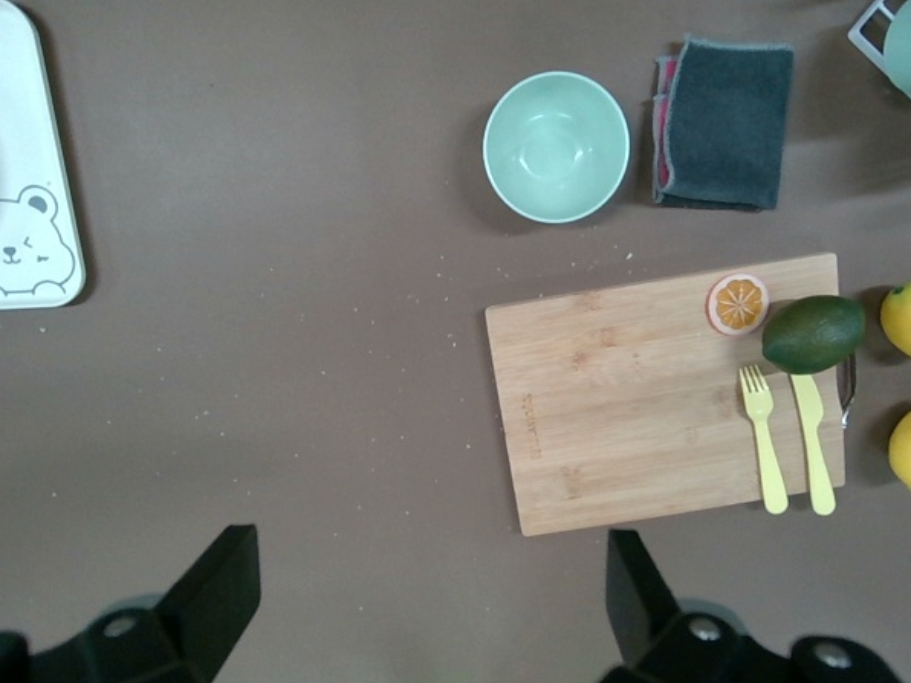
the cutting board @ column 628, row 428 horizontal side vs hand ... right
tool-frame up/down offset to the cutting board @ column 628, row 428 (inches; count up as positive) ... -3.4
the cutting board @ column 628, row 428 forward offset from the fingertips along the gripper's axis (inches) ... 15.9
